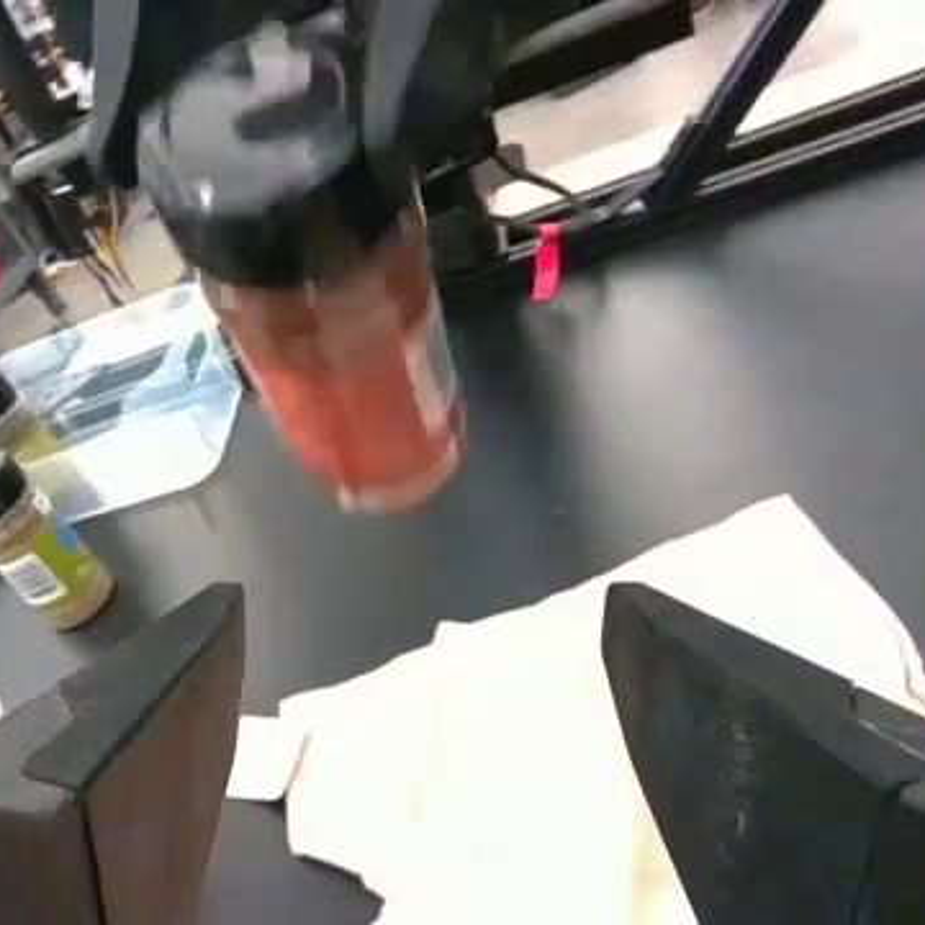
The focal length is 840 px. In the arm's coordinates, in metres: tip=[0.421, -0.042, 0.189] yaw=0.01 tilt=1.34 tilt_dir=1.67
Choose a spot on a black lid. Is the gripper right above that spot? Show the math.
Black lid: pixel (268, 191)
Spot straight below the gripper: below the image
Gap right in the image ≈ -0.006 m
Gap up in the image ≈ 0.047 m
Image right, in the arm's axes = (cos(yaw), sin(yaw)) = (cos(0.01), sin(0.01)) = (1.000, 0.010)
Image up, in the arm's axes = (-sin(yaw), cos(yaw)) = (-0.010, 1.000)
Move = gap right * image right + gap up * image up = -0.006 * (1.000, 0.010) + 0.047 * (-0.010, 1.000) = (-0.006, 0.047) m
New position = tip + move = (0.421, -0.042) + (-0.006, 0.047) = (0.415, 0.005) m
Length of the move = sqrt((-0.006)^2 + 0.047^2) = 0.047 m
Lined up (within 0.02 m)? 0.047 >= 0.02, so no
